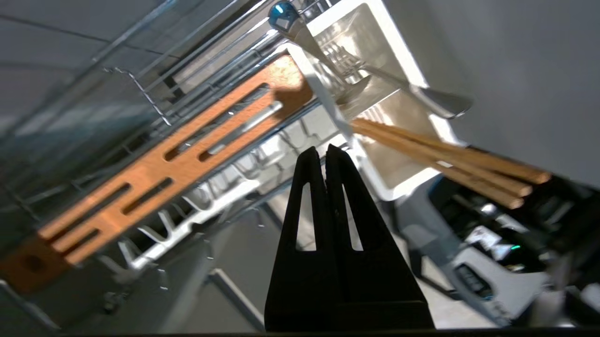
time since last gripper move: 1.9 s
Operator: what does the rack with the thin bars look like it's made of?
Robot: it looks like it's made of metal wire.
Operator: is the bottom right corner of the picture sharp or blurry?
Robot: pretty blurry
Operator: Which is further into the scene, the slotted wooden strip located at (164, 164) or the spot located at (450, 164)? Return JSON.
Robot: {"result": "slotted wooden strip"}
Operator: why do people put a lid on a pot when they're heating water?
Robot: it keeps the heat in so the water boils faster.
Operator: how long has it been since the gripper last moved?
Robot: 1.9 seconds
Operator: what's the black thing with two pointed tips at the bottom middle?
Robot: that's the gripper, with its two fingers close together.
